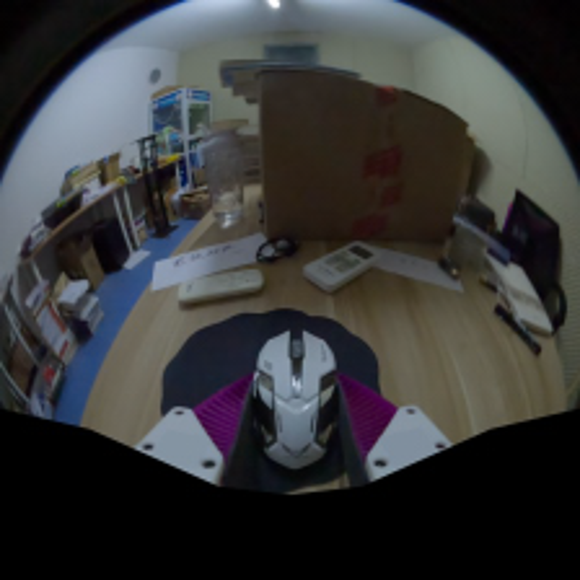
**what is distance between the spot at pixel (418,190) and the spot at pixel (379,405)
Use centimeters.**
39.3 cm

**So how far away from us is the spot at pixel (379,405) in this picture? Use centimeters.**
11.4 cm

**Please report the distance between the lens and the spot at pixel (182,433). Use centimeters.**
8.3 cm

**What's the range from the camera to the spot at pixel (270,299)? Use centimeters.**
29.6 cm

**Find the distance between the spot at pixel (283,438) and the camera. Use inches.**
4.8 in

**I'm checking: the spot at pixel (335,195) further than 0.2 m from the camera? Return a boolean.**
true

